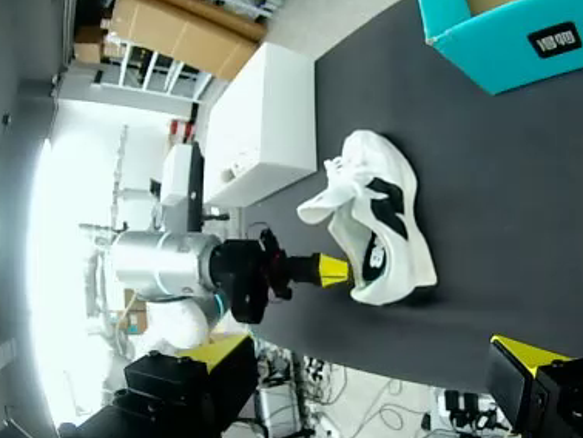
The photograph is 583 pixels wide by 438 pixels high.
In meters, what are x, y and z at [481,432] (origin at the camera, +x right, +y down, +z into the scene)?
(0.639, 0.794, 0.849)

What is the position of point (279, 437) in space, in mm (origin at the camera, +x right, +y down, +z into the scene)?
(-166, 1440, 1844)

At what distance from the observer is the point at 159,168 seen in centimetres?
502.9

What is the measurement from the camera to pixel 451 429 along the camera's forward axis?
0.96 m

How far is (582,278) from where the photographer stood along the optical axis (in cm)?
25.0

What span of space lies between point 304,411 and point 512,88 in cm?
220.9

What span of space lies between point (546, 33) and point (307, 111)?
546mm

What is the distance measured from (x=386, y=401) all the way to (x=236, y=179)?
1349 mm

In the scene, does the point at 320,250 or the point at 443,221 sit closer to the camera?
the point at 443,221

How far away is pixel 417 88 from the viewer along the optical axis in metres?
0.48

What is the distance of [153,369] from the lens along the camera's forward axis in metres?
0.09

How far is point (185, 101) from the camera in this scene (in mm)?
5271

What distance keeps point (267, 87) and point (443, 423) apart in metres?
1.29

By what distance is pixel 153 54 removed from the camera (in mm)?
4061

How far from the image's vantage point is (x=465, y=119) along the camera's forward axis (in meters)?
0.40

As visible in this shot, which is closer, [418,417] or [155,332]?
[155,332]

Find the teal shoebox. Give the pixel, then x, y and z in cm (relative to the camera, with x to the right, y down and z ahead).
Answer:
(580, 17), at (25.9, -20.6, 17.5)

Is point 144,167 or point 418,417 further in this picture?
point 144,167
